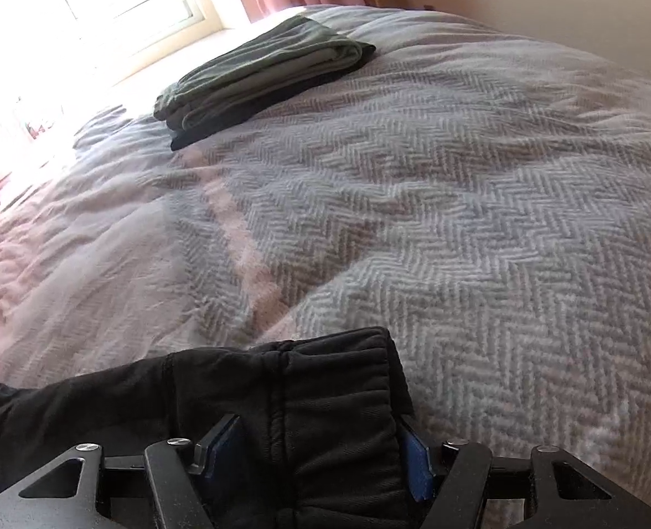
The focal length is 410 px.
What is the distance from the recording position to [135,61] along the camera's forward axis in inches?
82.99

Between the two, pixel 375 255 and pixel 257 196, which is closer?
pixel 375 255

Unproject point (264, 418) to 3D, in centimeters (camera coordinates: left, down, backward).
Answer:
(2.1, 5.1, -13.0)

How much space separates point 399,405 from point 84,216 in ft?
1.671

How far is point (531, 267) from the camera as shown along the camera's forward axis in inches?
7.92

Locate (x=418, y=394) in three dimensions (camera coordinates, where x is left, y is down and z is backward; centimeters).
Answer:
(-4.2, 5.8, -17.4)

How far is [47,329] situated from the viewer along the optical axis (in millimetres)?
311

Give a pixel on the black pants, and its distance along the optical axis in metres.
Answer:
(317, 412), 0.126 metres

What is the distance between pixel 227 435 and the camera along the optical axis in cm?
10.8

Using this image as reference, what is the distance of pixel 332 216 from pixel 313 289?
6.8 centimetres

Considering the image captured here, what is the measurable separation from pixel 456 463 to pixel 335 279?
180 mm

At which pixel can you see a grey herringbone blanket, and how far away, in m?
(483, 218), 0.239 m

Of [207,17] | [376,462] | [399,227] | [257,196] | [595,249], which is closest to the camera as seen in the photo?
[376,462]

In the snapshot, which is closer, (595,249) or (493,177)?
(595,249)

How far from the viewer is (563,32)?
1101mm

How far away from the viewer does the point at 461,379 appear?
171mm

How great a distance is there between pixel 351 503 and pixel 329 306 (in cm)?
13.7

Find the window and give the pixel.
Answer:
(68, 8)

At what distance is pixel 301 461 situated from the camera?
11.8cm

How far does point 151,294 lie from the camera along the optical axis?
305 mm
